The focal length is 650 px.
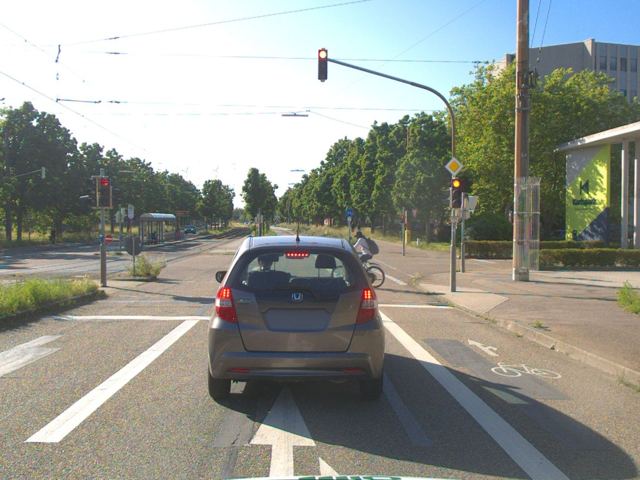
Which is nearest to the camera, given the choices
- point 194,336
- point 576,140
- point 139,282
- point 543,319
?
point 194,336

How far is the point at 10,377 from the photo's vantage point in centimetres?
698

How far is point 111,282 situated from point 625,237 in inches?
1470

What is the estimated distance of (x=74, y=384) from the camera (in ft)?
21.9

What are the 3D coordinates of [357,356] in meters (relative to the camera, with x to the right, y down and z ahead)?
(0.33, 0.98, 5.71)

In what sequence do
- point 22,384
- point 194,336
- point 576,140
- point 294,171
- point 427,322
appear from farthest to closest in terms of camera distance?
point 294,171 > point 576,140 > point 427,322 > point 194,336 > point 22,384

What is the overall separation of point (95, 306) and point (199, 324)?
4123mm

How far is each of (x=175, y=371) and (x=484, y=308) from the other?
903cm

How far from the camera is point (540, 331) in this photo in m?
10.4

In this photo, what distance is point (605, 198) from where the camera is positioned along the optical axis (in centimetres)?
4887

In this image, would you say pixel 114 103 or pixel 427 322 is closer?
pixel 427 322

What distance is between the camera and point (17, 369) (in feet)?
24.1

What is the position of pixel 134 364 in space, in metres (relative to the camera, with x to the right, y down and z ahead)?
(-2.22, 1.41, 7.70)

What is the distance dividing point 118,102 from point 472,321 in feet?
47.1

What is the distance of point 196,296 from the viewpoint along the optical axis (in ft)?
53.8

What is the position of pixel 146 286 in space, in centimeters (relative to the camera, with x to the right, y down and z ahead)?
(-525, 134, 1949)

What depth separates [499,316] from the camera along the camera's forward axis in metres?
12.7

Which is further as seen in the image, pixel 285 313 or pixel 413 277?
pixel 413 277

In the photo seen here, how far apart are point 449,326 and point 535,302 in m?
4.75

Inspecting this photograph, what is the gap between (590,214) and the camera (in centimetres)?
5043

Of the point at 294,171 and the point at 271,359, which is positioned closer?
the point at 271,359

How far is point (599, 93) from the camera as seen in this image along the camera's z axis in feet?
167

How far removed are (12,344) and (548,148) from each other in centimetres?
4970
